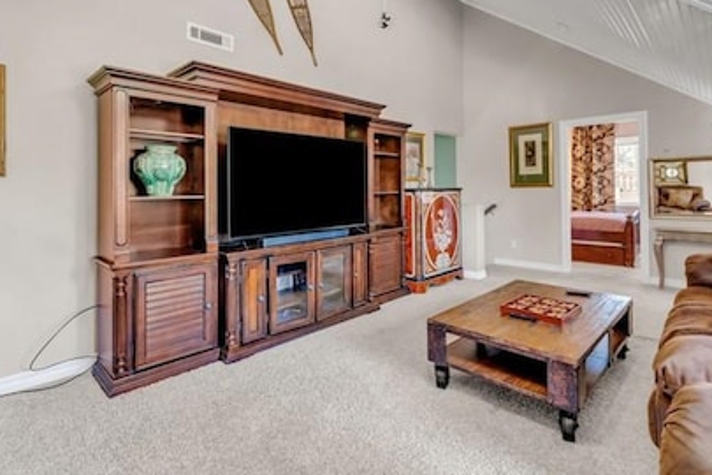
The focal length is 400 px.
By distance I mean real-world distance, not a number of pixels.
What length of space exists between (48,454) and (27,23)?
231 cm

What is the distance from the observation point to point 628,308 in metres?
2.50

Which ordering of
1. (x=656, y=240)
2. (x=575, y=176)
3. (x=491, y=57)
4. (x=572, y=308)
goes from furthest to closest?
(x=575, y=176) > (x=491, y=57) > (x=656, y=240) > (x=572, y=308)

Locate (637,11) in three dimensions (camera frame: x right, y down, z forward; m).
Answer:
(1.63, -1.31, 2.09)

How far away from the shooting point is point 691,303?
226cm

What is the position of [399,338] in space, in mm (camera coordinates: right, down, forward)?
(340, 721, 3086)

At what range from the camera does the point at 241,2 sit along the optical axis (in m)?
3.20

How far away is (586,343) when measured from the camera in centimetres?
194

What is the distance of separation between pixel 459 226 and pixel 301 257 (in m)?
2.44

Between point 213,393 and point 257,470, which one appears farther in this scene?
point 213,393

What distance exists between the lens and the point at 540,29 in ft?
13.8

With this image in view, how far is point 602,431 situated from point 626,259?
448cm

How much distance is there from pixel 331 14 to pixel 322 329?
3.11 metres

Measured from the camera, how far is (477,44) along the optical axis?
5.60 metres

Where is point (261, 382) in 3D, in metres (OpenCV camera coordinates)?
(-0.55, 0.82, 2.50)

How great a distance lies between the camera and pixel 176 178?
8.78ft

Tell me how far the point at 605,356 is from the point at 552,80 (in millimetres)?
4023

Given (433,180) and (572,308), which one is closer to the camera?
(572,308)

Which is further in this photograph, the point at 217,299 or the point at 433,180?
the point at 433,180

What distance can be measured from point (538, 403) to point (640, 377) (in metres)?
0.76

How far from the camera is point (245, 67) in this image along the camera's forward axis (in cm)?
330

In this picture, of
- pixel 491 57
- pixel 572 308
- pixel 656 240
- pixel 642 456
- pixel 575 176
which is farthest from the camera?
pixel 575 176

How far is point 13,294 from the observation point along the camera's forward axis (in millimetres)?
2447
